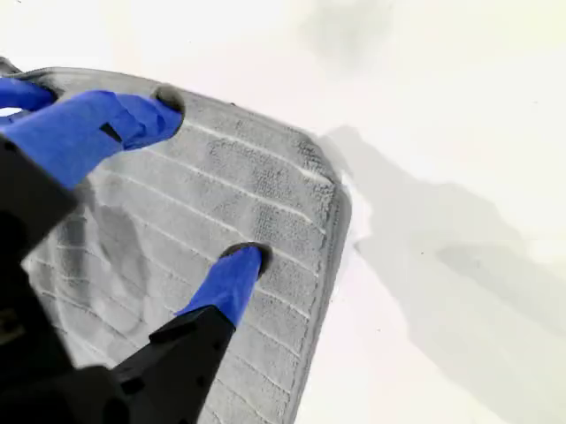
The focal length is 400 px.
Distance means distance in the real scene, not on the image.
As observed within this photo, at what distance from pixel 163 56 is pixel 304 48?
0.106 metres

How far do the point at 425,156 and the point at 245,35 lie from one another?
116mm

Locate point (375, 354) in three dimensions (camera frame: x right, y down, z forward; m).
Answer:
(0.042, 0.067, 0.188)

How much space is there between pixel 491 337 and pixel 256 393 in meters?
0.136

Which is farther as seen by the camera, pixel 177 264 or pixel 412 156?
pixel 177 264

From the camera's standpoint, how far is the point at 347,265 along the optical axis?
19.2 cm

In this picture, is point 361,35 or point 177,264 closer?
point 361,35

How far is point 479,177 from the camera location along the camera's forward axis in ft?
0.504

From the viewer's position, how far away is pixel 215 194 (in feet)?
0.765

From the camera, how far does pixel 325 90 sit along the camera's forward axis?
0.188 meters

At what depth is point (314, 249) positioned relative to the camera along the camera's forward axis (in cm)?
19.4

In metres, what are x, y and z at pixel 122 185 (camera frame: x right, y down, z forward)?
(-0.118, -0.018, 0.288)

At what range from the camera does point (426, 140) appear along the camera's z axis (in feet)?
0.536

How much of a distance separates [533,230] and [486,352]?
0.052 meters

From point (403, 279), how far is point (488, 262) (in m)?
0.035

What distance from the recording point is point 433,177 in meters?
0.163

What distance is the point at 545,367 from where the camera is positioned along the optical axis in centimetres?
14.9

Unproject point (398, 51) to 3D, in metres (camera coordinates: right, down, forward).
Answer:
(0.046, -0.066, 0.166)

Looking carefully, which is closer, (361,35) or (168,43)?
(361,35)

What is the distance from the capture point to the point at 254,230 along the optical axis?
0.715 ft

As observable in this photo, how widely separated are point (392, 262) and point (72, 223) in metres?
0.265
